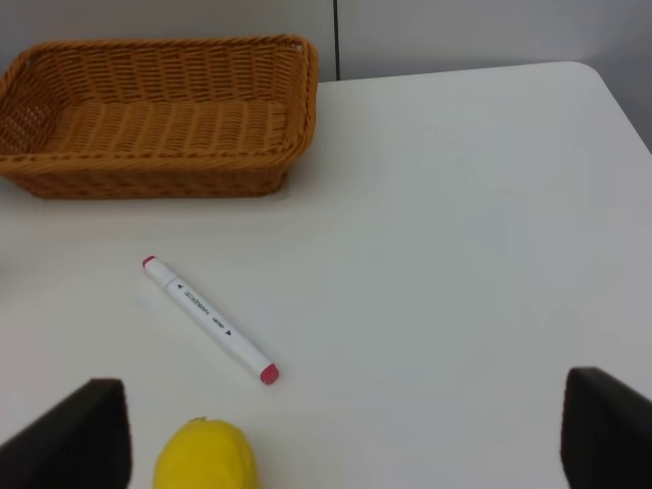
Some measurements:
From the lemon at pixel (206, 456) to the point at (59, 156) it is 28.0 centimeters.
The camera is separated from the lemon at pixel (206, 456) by 33.6 centimeters.
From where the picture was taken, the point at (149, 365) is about 43.4 centimeters away.
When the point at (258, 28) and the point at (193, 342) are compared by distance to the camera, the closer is the point at (193, 342).
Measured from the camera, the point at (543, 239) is 49.1 centimeters away.
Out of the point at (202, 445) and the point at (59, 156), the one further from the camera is the point at (59, 156).
